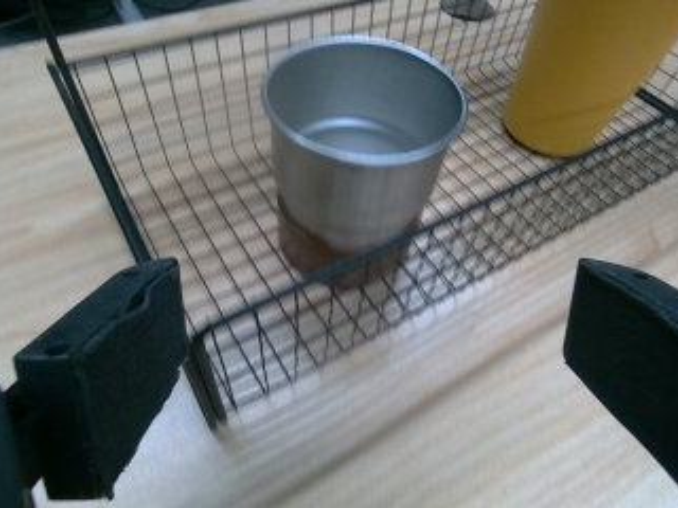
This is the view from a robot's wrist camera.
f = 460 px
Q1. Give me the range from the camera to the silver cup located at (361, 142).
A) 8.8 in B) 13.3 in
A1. A

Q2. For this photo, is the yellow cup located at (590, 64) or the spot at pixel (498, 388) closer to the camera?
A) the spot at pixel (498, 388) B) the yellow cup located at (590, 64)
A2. A

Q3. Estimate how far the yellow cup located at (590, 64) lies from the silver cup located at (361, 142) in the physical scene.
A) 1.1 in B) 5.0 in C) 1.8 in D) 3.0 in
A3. B

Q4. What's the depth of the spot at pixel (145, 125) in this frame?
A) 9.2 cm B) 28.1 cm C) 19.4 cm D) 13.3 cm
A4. B

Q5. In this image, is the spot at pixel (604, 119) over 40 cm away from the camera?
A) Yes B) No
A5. B

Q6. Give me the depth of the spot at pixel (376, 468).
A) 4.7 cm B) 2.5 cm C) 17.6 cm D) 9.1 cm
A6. C

